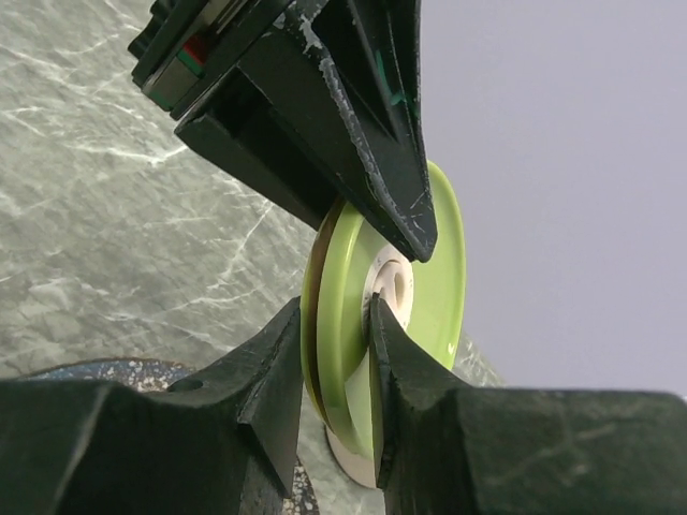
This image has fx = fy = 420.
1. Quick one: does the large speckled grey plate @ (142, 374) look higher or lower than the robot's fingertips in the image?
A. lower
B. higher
A.
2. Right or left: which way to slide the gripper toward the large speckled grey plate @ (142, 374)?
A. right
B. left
B.
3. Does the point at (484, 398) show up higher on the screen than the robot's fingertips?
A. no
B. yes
A.
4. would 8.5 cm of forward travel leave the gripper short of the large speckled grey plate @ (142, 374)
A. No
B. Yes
A.
